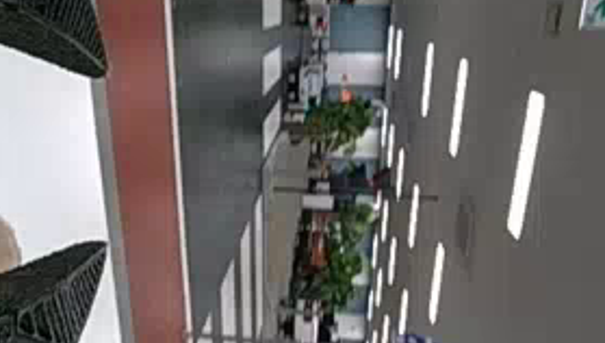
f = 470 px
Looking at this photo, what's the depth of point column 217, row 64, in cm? 425.2 centimetres
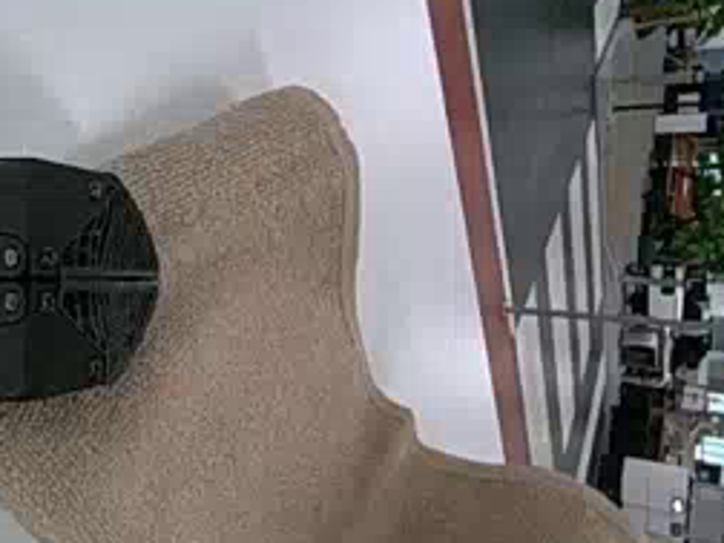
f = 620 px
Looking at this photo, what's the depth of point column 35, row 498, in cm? 19.7 centimetres
